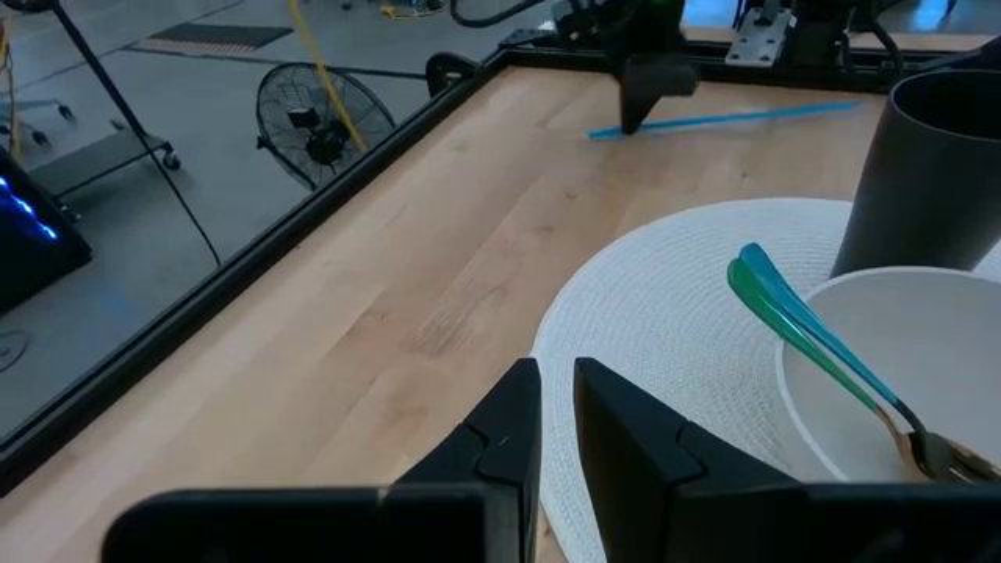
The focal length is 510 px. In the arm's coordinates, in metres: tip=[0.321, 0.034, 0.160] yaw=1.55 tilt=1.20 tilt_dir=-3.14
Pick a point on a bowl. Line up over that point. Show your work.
Bowl: at (912, 315)
Where the gripper would land: below the picture
Gap right in the picture ≈ 0.183 m
Gap up in the picture ≈ 0.105 m
Picture right, in the arm's axes = (cos(yaw), sin(yaw)) = (cos(1.55), sin(1.55)) = (0.021, 1.000)
Picture up, in the arm's axes = (-sin(yaw), cos(yaw)) = (-1.000, 0.021)
Move = gap right * picture right + gap up * picture up = 0.183 * (0.021, 1.000) + 0.105 * (-1.000, 0.021) = (-0.101, 0.185) m
Target = tip + move = (0.321, 0.034) + (-0.101, 0.185) = (0.220, 0.219) m
Length of the move = sqrt((-0.101)^2 + 0.185^2) = 0.211 m
Lined up already (within 0.02 m)? 0.211 >= 0.02, so no
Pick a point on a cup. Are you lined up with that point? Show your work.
Cup: at (926, 211)
Where the gripper would land: below the picture
Gap right in the picture ≈ 0.191 m
Gap up in the picture ≈ 0.138 m
Picture right, in the arm's axes = (cos(yaw), sin(yaw)) = (cos(1.55), sin(1.55)) = (0.021, 1.000)
Picture up, in the arm's axes = (-sin(yaw), cos(yaw)) = (-1.000, 0.021)
Move = gap right * picture right + gap up * picture up = 0.191 * (0.021, 1.000) + 0.138 * (-1.000, 0.021) = (-0.134, 0.194) m
Target = tip + move = (0.321, 0.034) + (-0.134, 0.194) = (0.187, 0.228) m
Length of the move = sqrt((-0.134)^2 + 0.194^2) = 0.236 m
Lined up (within 0.02 m)? 0.236 >= 0.02, so no
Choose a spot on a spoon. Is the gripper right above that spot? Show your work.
Spoon: at (947, 460)
Where the gripper would land: below the picture
Gap right in the picture ≈ 0.176 m
Gap up in the picture ≈ 0.046 m
Picture right, in the arm's axes = (cos(yaw), sin(yaw)) = (cos(1.55), sin(1.55)) = (0.021, 1.000)
Picture up, in the arm's axes = (-sin(yaw), cos(yaw)) = (-1.000, 0.021)
Move = gap right * picture right + gap up * picture up = 0.176 * (0.021, 1.000) + 0.046 * (-1.000, 0.021) = (-0.042, 0.177) m
Target = tip + move = (0.321, 0.034) + (-0.042, 0.177) = (0.279, 0.211) m
Length of the move = sqrt((-0.042)^2 + 0.177^2) = 0.182 m
Lined up (within 0.02 m)? 0.182 >= 0.02, so no
